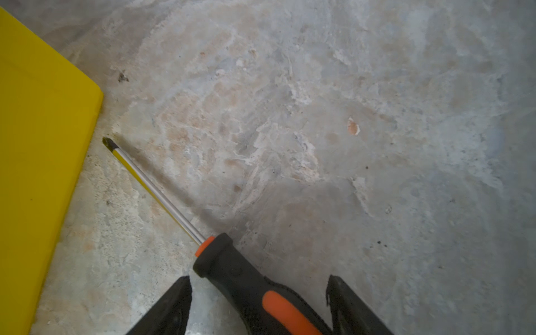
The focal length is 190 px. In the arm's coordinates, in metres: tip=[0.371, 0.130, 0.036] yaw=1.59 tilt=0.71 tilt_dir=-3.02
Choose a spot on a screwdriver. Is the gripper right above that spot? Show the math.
Screwdriver: pixel (232, 269)
Going straight down, the gripper lands at: (267, 253)
Offset right in the picture ≈ -0.016 m
Offset up in the picture ≈ -0.002 m
Picture right, in the arm's axes = (cos(yaw), sin(yaw)) = (cos(1.59), sin(1.59)) = (-0.019, 1.000)
Picture up, in the arm's axes = (-sin(yaw), cos(yaw)) = (-1.000, -0.019)
Move = offset right × picture right + offset up × picture up = -0.016 × (-0.019, 1.000) + (-0.002) × (-1.000, -0.019) = (0.002, -0.016) m
Target = tip + move = (0.371, 0.130) + (0.002, -0.016) = (0.373, 0.114) m
Length of the move = √(0.002² + (-0.016)²) = 0.016 m
Lined up (within 0.02 m)? 0.016 < 0.02, so yes
